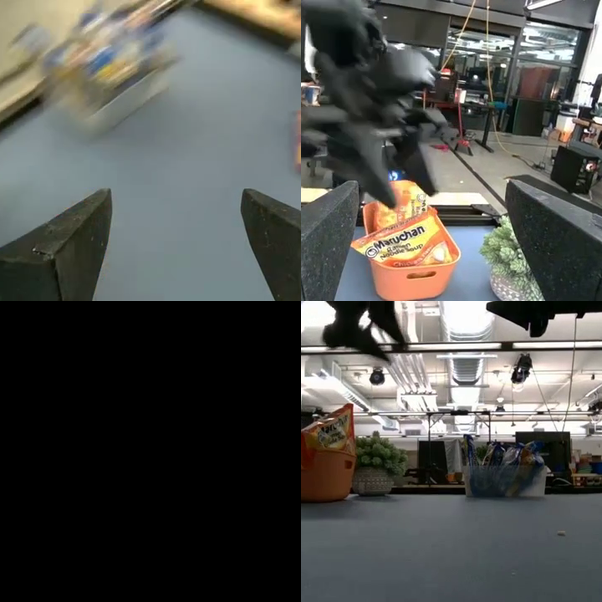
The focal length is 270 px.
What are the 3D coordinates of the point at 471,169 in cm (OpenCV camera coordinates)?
(25.6, 24.7, 368.8)

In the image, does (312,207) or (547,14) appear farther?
(547,14)

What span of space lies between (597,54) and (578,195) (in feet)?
9.15

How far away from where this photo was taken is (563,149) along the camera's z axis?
11.901ft

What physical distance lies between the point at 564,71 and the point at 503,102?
4.066ft

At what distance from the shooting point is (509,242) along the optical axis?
44.7 cm

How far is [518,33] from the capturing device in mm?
4718

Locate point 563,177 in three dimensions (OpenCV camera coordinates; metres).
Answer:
(1.365, 0.336, 3.602)

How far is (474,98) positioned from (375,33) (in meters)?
4.30

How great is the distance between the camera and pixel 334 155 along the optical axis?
233mm

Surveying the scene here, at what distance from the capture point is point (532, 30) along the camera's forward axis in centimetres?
487.9

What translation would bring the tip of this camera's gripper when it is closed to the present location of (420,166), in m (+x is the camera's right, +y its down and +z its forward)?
(-0.030, 0.000, 0.188)

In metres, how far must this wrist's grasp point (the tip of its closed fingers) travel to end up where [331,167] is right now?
0.17

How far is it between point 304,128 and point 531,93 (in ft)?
17.50

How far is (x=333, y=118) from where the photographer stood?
20.2cm

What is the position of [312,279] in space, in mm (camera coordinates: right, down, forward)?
(-35, 33, 64)

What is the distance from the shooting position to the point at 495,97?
4952 mm

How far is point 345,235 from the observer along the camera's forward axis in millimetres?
87

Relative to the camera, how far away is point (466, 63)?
15.201ft

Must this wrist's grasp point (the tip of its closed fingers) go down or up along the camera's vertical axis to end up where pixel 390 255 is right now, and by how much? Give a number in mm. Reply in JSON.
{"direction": "down", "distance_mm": 135}

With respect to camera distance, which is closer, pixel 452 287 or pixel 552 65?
pixel 452 287

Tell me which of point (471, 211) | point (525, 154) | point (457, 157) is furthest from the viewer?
point (525, 154)

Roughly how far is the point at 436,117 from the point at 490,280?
32.7cm

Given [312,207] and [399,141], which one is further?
[399,141]

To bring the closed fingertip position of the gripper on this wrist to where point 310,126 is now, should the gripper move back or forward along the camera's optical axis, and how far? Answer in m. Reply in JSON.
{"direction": "forward", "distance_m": 0.088}

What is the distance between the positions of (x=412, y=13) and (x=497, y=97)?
2010 mm

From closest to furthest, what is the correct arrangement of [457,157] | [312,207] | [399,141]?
[312,207]
[399,141]
[457,157]
